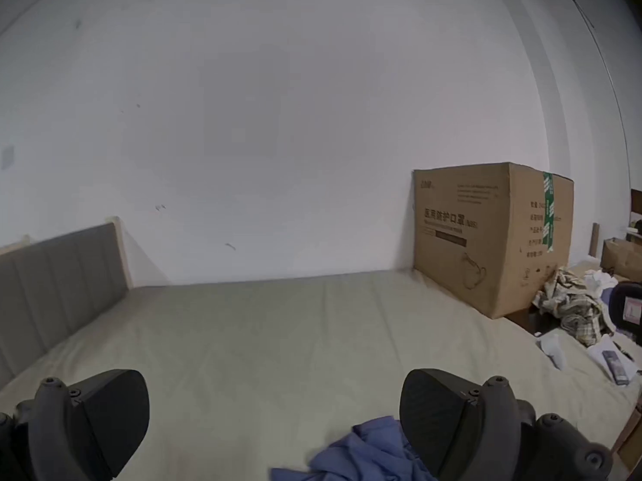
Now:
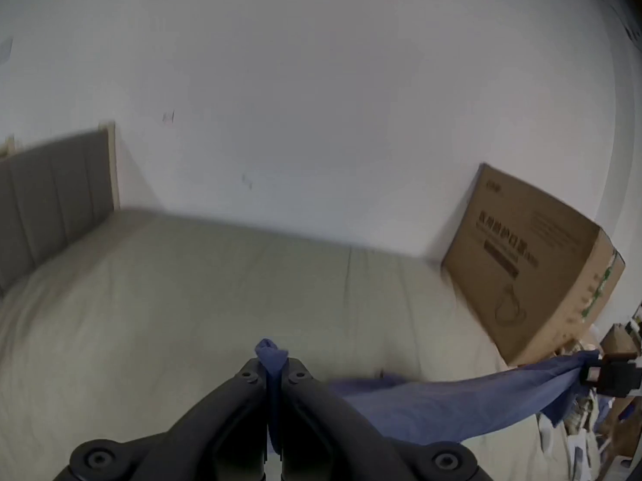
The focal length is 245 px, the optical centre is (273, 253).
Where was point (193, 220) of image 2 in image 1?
[195, 286]
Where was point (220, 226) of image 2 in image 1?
[217, 286]
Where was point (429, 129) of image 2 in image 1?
[359, 163]
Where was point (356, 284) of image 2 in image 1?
[332, 299]
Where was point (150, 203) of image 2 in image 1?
[157, 279]
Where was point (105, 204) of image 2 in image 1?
[121, 285]
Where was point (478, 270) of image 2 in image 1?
[439, 258]
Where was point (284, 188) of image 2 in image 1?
[261, 244]
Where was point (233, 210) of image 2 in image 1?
[226, 272]
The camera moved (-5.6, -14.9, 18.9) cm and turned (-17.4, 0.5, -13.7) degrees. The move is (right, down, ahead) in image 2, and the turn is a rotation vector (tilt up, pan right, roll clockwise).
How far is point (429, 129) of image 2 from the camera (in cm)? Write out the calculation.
Same point in image 1: (359, 163)
Lens distortion: too large to triangulate
Depth ≈ 69.5 cm
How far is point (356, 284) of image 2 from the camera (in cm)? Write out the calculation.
Same point in image 1: (332, 299)
Lens distortion: small
Without the rotation = (332, 299) rotated by (17.4, -0.5, 13.7) degrees = (325, 237)
Disparity in y = 237 - 284 = -47 px
Pixels from centre = 237 - 253 = -16 px
Depth = (focal length × move down - pixels from centre × move ahead) / disparity = (245 × (-14.9) - (-16) × 18.9) / (-47) = (-3650.5 - (-302.4)) / (-47) = -3348.1 / (-47) = 71.2 cm
